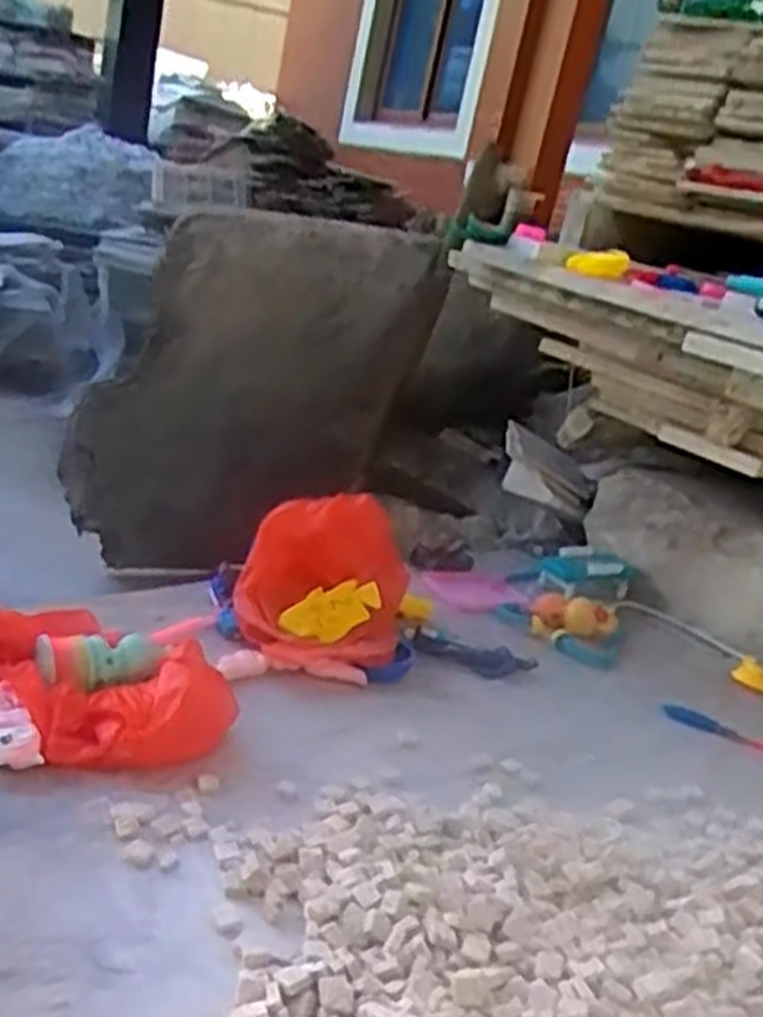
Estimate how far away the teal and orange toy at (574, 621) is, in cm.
116.0
